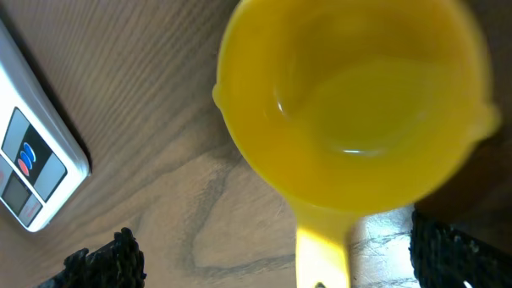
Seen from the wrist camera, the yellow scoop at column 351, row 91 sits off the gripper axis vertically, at 5.1cm up.
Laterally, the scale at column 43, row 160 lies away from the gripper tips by 16.2cm to the left.
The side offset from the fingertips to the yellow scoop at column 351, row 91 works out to 2.8cm to the right.
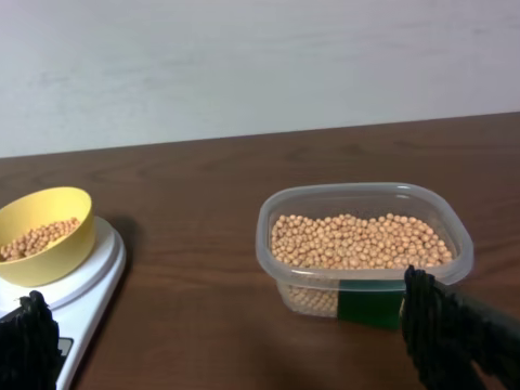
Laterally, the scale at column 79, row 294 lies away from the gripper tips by 13.2cm to the left.
